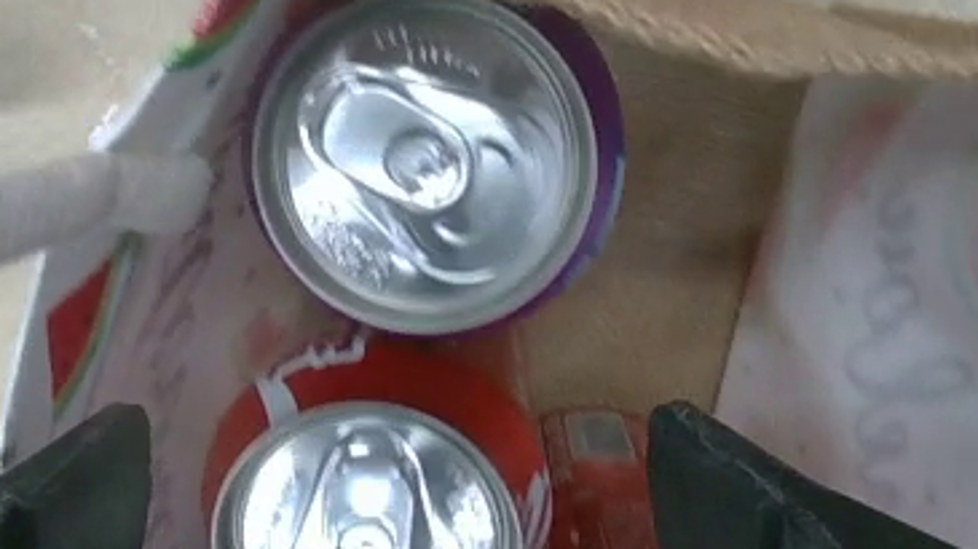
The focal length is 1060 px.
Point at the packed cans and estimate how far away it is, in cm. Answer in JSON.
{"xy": [368, 542], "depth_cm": 18.1}
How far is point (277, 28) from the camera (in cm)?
15.6
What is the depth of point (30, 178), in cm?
12.2
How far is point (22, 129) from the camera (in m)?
0.284
